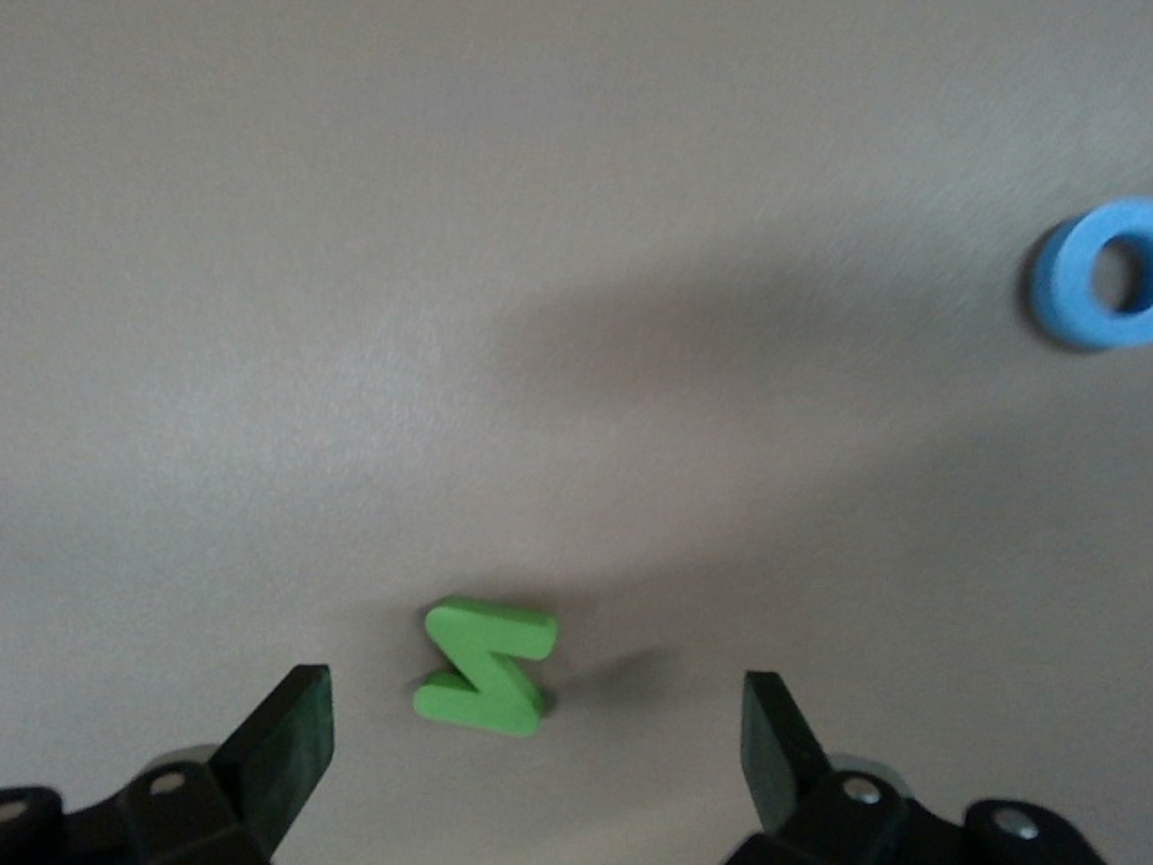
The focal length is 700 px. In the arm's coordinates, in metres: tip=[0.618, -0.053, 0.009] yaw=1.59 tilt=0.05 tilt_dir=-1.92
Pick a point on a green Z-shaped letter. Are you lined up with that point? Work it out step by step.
Green Z-shaped letter: pixel (481, 667)
Spot straight below the gripper: (544, 680)
Gap right in the picture ≈ -0.015 m
Gap up in the picture ≈ 0.006 m
Picture right, in the arm's axes = (cos(yaw), sin(yaw)) = (cos(1.59), sin(1.59)) = (-0.019, 1.000)
Picture up, in the arm's axes = (-sin(yaw), cos(yaw)) = (-1.000, -0.019)
Move = gap right × picture right + gap up × picture up = -0.015 × (-0.019, 1.000) + 0.006 × (-1.000, -0.019) = (-0.006, -0.015) m
Goal = tip + move = (0.618, -0.053) + (-0.006, -0.015) = (0.612, -0.068) m
Length of the move = √((-0.006)² + (-0.015)²) = 0.016 m
Lined up (within 0.02 m)? 0.016 < 0.02, so yes
